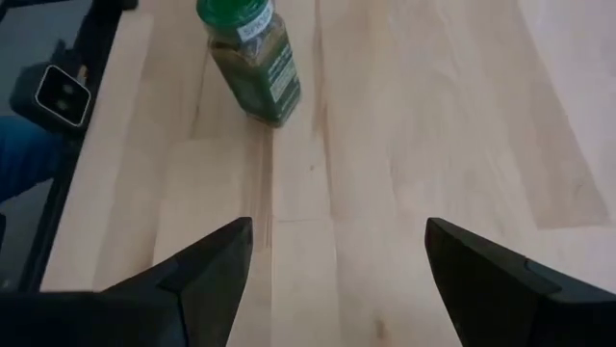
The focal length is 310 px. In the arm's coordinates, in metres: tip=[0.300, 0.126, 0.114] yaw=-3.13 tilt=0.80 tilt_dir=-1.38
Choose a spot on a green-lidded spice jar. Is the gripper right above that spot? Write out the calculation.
Green-lidded spice jar: pixel (248, 39)
Spot straight below the gripper: (356, 271)
Offset right in the image ≈ -0.053 m
Offset up in the image ≈ 0.125 m
Image right, in the arm's axes = (cos(yaw), sin(yaw)) = (cos(-3.13), sin(-3.13)) = (-1.000, -0.012)
Image up, in the arm's axes = (-sin(yaw), cos(yaw)) = (0.012, -1.000)
Move = offset right · image right + offset up · image up = -0.053 · (-1.000, -0.012) + 0.125 · (0.012, -1.000) = (0.054, -0.124) m
Target = tip + move = (0.300, 0.126) + (0.054, -0.124) = (0.354, 0.002) m
Distance to move = √(0.054² + (-0.124)²) = 0.135 m
Lined up (within 0.02 m)? 0.135 ≥ 0.02, so no
